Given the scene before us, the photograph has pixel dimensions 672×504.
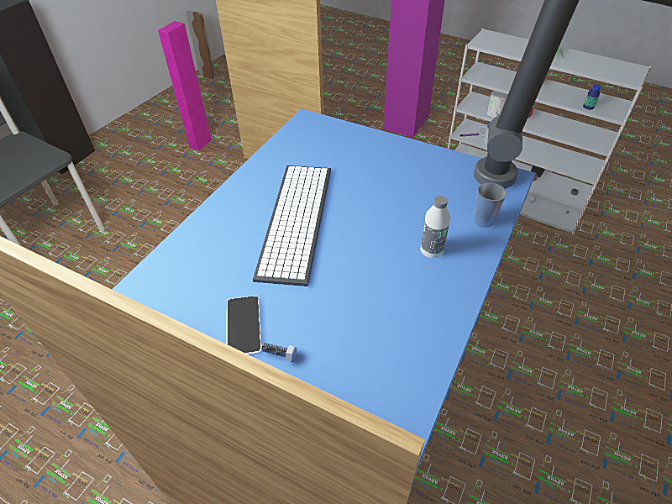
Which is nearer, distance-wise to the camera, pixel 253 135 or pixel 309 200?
pixel 309 200

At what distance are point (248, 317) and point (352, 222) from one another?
1.266 ft

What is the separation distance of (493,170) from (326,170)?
463mm

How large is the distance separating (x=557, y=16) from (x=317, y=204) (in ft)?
2.278

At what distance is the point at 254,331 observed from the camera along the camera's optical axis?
1072 millimetres

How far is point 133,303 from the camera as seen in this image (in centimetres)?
67.7

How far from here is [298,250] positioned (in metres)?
1.220

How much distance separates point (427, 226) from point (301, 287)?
1.064 ft

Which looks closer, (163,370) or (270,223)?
(163,370)

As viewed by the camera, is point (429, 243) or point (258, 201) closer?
point (429, 243)

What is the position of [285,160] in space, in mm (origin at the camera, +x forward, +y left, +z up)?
(1495, 152, 272)

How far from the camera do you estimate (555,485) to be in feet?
5.654

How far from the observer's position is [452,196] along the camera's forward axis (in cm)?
137.5

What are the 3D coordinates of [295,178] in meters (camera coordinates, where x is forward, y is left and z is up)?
(1.410, 0.115, 0.207)

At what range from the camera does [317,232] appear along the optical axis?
1.269 meters

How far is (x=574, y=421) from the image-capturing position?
1.879m

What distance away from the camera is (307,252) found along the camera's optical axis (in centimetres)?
121.5

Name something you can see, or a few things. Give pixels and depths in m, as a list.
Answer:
- cup [487, 206]: 1.227 m
- bolt [280, 351]: 1.021 m
- phone [244, 324]: 1.084 m
- keyboard [294, 228]: 1.274 m
